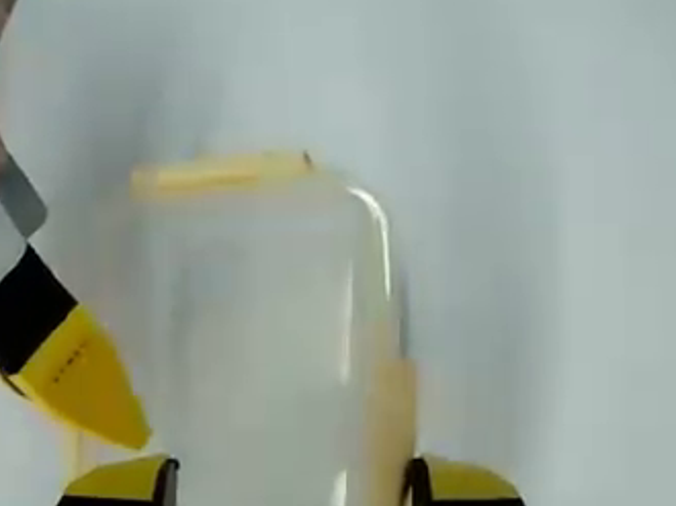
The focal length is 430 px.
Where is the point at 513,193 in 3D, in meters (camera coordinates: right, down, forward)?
(0.080, -0.027, 0.185)

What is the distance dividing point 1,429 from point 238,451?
183 millimetres

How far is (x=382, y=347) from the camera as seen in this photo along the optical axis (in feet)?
0.600

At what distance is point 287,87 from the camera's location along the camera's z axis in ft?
0.699

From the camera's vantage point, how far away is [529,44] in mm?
196

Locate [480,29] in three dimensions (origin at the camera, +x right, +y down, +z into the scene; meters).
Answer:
(0.079, -0.119, 0.202)

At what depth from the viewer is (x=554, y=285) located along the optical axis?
0.575ft

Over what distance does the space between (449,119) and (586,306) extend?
4.18 inches

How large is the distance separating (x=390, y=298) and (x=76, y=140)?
0.215 metres

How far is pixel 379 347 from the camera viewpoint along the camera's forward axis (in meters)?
0.183

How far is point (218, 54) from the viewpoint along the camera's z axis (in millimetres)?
226

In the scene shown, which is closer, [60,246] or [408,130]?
[408,130]

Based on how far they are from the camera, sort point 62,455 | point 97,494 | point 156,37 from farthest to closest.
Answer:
point 156,37 > point 62,455 > point 97,494

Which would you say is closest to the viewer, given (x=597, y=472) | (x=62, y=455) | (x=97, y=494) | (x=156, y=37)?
(x=97, y=494)

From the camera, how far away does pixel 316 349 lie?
0.616 feet

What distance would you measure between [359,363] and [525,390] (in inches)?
2.94

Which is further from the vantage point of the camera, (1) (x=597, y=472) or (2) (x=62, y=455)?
(2) (x=62, y=455)

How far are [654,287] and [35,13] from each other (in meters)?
0.491

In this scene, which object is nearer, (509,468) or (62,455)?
(509,468)

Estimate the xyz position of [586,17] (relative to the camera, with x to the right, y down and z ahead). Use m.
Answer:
(0.148, -0.135, 0.193)

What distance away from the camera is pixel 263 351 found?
19.1 cm

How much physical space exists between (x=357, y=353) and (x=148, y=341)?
10.6 cm

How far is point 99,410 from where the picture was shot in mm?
101
